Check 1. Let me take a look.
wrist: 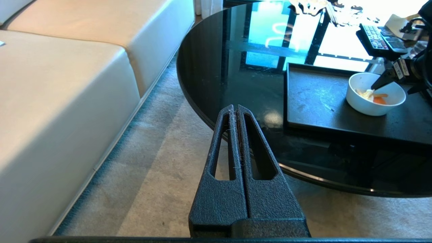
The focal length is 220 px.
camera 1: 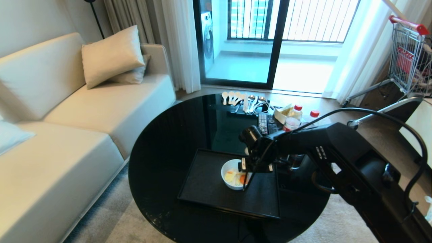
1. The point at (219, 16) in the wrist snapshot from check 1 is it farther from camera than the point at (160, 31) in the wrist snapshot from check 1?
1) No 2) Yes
1
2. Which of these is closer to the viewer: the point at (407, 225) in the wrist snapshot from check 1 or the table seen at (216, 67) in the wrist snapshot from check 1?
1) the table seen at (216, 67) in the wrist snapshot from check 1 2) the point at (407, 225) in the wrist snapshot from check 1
1
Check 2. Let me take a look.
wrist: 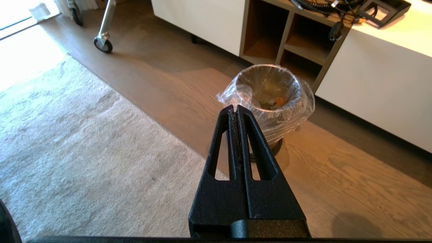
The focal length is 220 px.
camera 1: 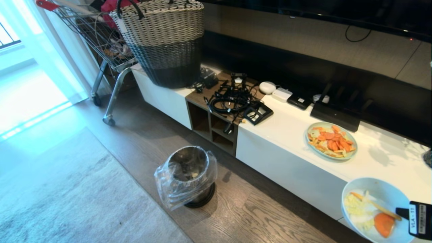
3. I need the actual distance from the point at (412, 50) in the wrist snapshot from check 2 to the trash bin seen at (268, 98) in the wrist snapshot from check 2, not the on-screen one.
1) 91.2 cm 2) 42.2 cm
2
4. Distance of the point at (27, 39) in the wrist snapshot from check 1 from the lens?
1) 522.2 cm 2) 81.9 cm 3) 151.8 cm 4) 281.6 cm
2
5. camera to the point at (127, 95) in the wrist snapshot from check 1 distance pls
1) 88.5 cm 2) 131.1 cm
1
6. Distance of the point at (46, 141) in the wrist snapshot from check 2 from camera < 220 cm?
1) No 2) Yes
2
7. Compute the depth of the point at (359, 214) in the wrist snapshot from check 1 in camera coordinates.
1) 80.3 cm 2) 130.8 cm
1
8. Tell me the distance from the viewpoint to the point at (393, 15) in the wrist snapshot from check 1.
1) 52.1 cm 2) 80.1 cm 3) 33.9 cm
2
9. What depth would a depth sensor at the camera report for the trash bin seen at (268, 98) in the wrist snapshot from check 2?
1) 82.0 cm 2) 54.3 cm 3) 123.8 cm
1
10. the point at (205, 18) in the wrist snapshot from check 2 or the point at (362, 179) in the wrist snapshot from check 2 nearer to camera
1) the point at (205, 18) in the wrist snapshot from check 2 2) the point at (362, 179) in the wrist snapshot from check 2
2
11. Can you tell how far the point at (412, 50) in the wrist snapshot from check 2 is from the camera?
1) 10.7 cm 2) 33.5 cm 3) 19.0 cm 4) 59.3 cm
4
